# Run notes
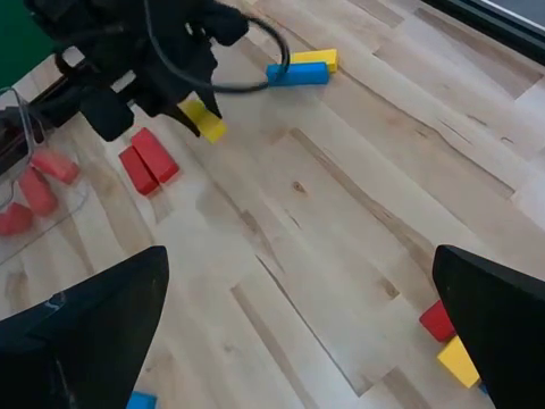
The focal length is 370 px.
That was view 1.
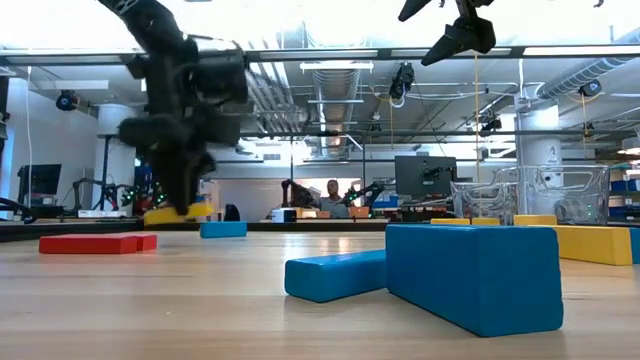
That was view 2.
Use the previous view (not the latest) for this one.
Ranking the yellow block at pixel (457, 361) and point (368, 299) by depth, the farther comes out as point (368, 299).
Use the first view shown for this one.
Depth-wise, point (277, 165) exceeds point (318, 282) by 68 mm.
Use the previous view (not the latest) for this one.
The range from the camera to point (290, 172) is 427 mm.
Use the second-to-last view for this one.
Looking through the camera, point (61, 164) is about 535 mm away.
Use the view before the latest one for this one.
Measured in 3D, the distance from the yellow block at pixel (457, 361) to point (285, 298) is 160 mm.
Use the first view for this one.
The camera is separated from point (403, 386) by 310 mm.
